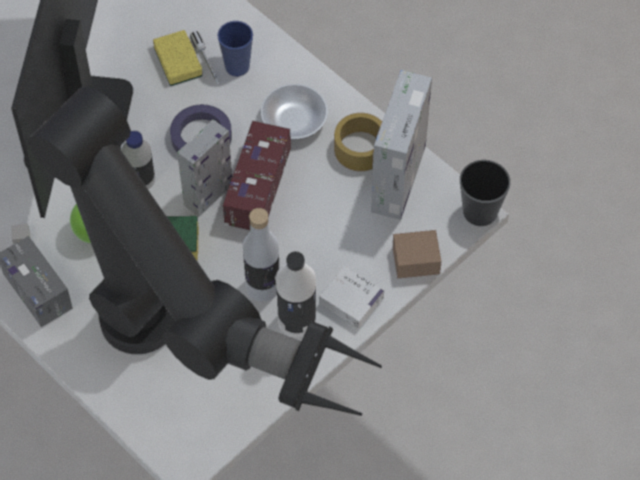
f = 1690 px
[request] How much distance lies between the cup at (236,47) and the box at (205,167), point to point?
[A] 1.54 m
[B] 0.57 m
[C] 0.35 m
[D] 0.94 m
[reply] [C] 0.35 m
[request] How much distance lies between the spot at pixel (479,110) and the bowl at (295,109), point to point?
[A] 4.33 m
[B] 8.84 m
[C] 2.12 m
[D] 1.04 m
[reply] [D] 1.04 m
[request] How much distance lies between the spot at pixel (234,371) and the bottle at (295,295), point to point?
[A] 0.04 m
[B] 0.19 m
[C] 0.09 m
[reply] [B] 0.19 m
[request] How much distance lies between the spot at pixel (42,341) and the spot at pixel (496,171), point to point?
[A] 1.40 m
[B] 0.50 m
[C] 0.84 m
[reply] [C] 0.84 m
